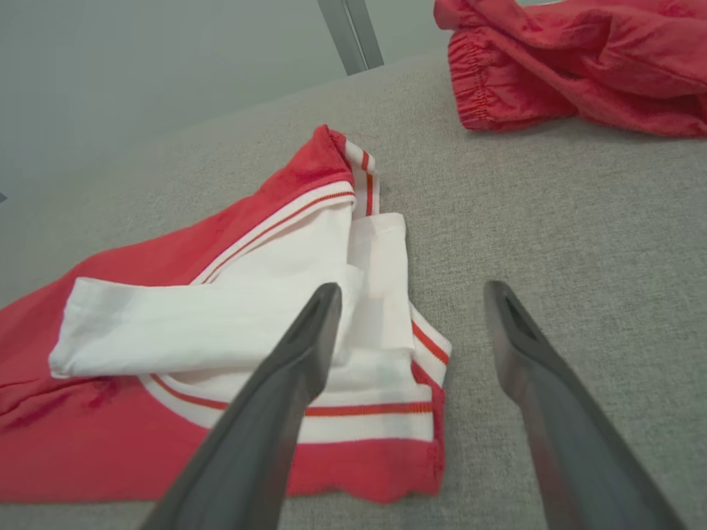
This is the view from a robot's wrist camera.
Between the red garment at (591,67) and the point at (611,285), the lens is nearest to the point at (611,285).
The distance between the lens and the point at (367,138) is 0.247 metres.
Looking through the camera, the point at (403,375) is about 0.133 metres away.
From the camera's viewpoint, the farther of the point at (526,196) and the point at (336,105) is the point at (336,105).
Going straight from the point at (526,196) to the red garment at (591,67) covers 0.065 metres.
From the lens, the point at (604,52) is about 0.145 metres away.
The actual distance between the point at (611,285) and the point at (604,52) is close to 0.105 metres.
From the point at (403,375) to the point at (367,138) it is 0.172 metres.
